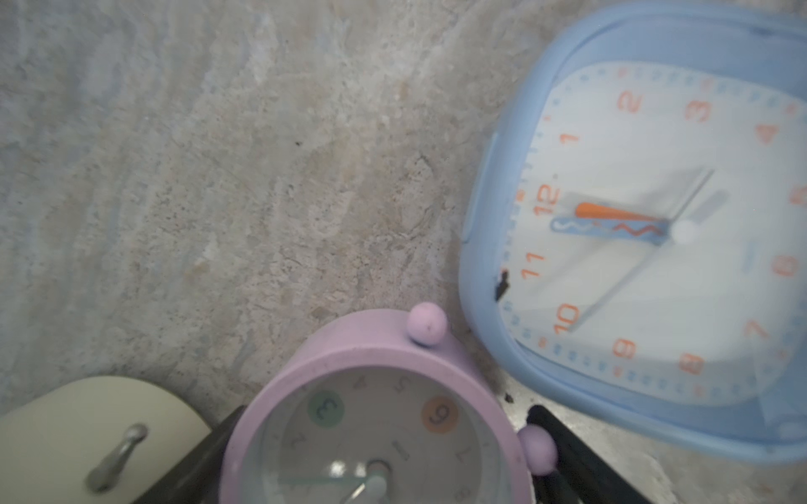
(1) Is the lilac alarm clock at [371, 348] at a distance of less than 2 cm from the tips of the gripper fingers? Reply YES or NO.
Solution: NO.
